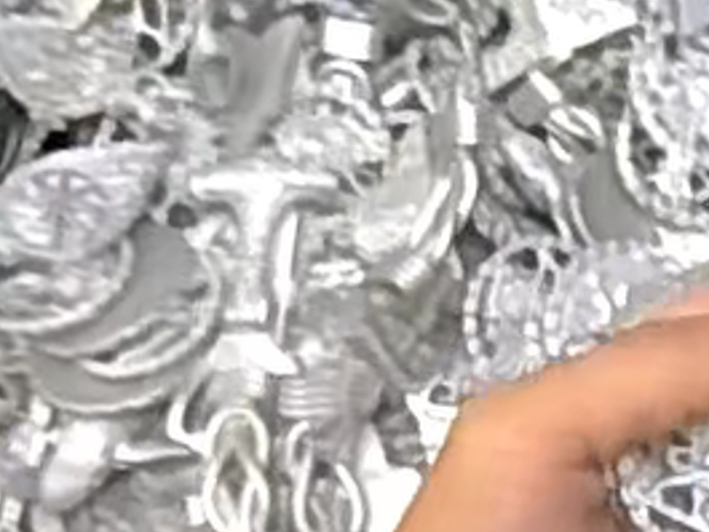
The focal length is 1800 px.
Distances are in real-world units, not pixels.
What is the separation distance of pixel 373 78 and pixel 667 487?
136mm

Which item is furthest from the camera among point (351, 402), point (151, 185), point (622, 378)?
point (151, 185)

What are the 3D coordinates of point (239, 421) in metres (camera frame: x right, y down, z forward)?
(-0.024, 0.032, 0.368)

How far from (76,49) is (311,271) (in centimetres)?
7.1

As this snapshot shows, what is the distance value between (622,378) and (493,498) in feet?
0.091

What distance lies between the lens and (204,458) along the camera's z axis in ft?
1.207

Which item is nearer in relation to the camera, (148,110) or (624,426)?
(624,426)

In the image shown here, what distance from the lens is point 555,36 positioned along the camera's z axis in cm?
38.6

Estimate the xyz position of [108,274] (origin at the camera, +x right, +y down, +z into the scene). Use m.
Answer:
(-0.052, 0.002, 0.379)

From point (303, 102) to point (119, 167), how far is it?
0.141 ft

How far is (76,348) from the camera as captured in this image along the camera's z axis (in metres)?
0.373

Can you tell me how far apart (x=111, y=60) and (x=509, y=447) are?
0.521ft

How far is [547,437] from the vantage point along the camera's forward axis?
281 millimetres

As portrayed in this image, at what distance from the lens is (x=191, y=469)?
0.370 m

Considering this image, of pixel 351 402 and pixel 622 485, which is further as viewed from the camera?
pixel 351 402

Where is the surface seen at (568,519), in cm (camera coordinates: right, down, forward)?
(3.4, 4.1, 28.7)

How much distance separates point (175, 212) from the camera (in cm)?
40.7

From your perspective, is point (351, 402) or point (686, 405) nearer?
point (686, 405)

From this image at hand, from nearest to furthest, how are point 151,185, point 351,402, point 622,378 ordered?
point 622,378 → point 351,402 → point 151,185

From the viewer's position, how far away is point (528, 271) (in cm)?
37.6

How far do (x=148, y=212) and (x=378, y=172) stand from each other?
2.03 inches

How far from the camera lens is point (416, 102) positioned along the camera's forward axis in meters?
0.398

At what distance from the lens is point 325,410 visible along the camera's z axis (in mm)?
361
